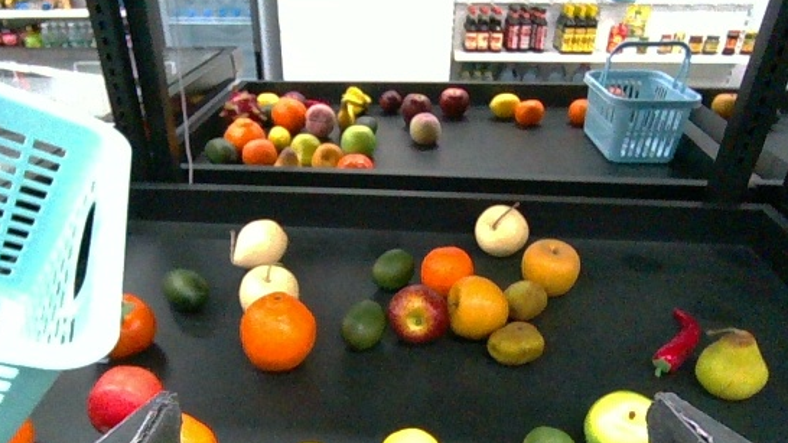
Q1. Suppose the chilli is dragged straight away from the orange at (277, 331). Which way does it move in the camera's view, left or right? Return JSON.
A1. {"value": "right"}

Q2. Suppose wrapping paper unrolled sideways across the frame reached the lime first and the chilli second. Which edge, right or left, did it start at? Return JSON.
A2. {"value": "left"}

